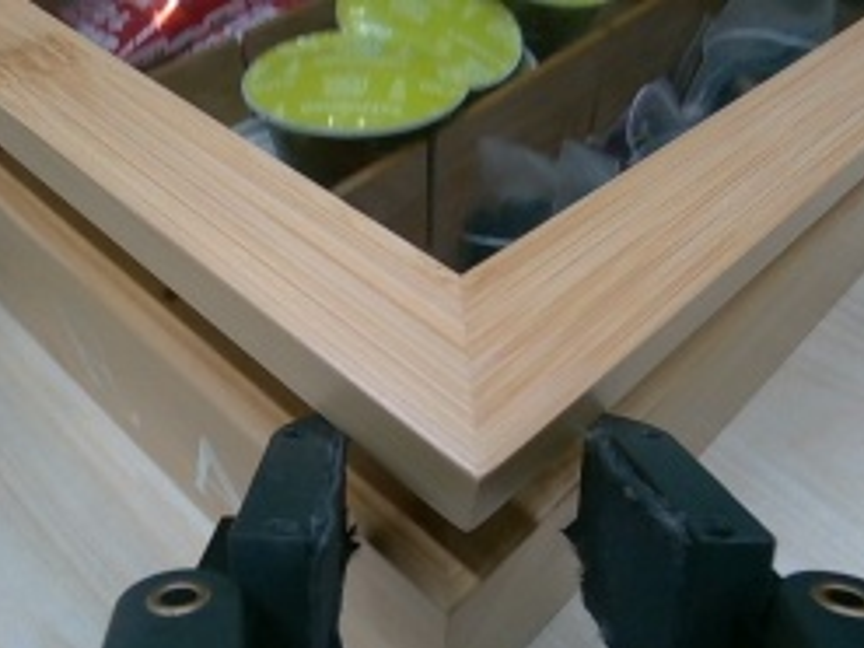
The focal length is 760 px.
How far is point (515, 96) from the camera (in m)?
0.19
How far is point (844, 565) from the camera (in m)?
0.19
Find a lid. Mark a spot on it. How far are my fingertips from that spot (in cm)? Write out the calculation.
Where the fingertips would meet: pixel (457, 478), depth ≈ 11.2 cm
Lid: pixel (334, 85), depth ≈ 17.3 cm
Ahead = object depth - fingertip depth = 17.3 - 11.2 = 6.1 cm
Right of the fingertips ≈ -2.3 cm
Down from the fingertips ≈ -8.5 cm
Total distance = sqrt(ahead^2 + right^2 + down^2) = sqrt(6.1^2 + (-2.3)^2 + (-8.5)^2) = 10.7 cm
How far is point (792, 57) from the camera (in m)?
0.20
